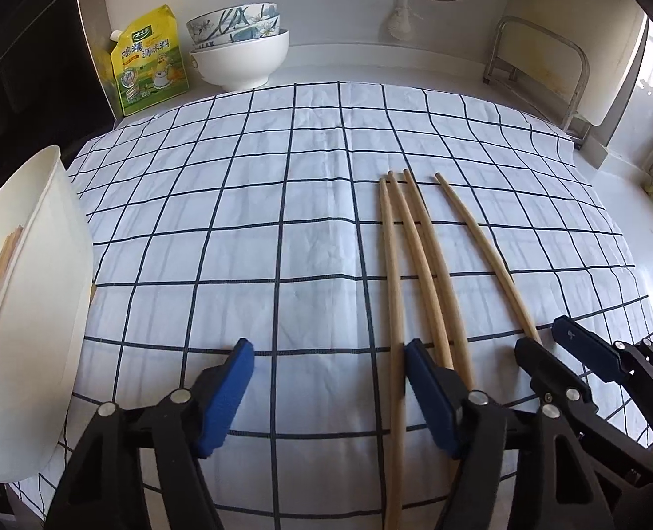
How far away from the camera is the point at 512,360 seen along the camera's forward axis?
0.113m

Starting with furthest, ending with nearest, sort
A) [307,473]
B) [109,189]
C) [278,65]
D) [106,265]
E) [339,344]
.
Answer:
[278,65] → [109,189] → [106,265] → [339,344] → [307,473]

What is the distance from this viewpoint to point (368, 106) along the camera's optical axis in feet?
0.791

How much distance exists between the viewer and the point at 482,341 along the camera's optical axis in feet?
0.392

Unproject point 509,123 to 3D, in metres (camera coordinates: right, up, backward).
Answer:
(0.213, 0.168, -0.233)

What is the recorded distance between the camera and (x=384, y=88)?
24.0cm

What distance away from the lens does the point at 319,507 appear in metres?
0.080

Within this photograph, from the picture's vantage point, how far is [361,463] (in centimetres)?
9.1

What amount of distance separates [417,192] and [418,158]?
0.049m

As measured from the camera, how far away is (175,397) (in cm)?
6.9

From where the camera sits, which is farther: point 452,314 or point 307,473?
point 452,314

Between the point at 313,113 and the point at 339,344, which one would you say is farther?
the point at 313,113

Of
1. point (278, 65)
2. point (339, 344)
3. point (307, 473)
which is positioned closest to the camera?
point (307, 473)

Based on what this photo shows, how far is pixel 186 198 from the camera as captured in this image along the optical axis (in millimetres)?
177

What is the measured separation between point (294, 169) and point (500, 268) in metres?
0.155

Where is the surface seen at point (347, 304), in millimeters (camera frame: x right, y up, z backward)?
(10, -19, -132)

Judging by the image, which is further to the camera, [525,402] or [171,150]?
[171,150]

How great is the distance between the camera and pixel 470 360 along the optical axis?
4.42 inches

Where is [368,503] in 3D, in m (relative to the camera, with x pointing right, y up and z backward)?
(0.018, -0.100, -0.080)

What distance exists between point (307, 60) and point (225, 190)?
12.82 inches

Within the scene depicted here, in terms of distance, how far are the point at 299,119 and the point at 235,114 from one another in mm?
70

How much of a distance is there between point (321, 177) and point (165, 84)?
353 mm

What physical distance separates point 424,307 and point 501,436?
8.4 centimetres
